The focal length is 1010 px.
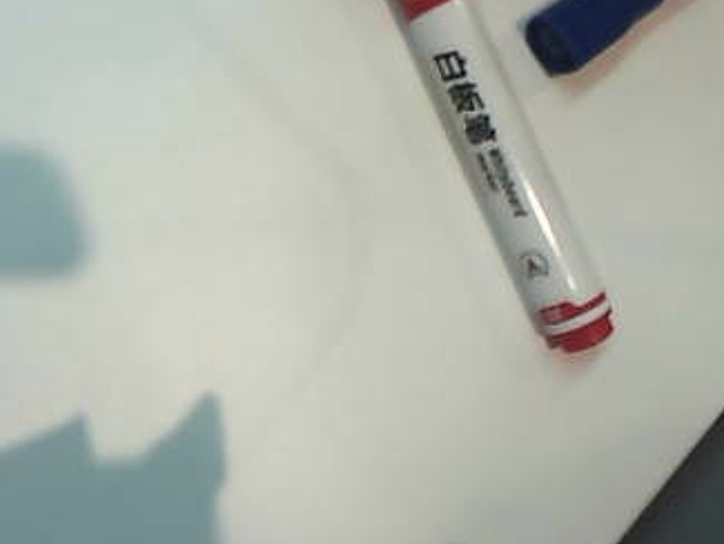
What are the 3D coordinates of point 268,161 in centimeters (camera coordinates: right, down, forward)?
(-1.9, -2.3, 21.1)

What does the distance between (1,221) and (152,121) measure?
1.35 inches

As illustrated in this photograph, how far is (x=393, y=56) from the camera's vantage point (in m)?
0.220

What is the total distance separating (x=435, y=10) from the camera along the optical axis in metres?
0.211

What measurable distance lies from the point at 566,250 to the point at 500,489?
54 millimetres

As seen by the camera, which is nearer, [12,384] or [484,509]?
[12,384]

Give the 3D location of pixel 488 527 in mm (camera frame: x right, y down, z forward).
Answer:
(28, 56, 222)

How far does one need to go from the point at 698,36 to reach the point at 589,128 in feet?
0.129

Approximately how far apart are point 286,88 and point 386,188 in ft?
0.099

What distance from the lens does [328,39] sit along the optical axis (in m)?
0.216

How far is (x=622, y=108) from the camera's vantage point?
0.771 feet

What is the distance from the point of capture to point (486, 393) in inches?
8.79

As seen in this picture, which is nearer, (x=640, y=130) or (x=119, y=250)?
(x=119, y=250)

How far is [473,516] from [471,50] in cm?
10.1

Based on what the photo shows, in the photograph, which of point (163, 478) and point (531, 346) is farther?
point (531, 346)

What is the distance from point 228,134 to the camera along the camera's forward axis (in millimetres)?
209

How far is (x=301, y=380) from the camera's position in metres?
0.212

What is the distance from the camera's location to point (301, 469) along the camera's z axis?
211 mm

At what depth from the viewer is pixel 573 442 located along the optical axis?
229mm

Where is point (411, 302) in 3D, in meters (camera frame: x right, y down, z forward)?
(0.011, 0.007, 0.219)
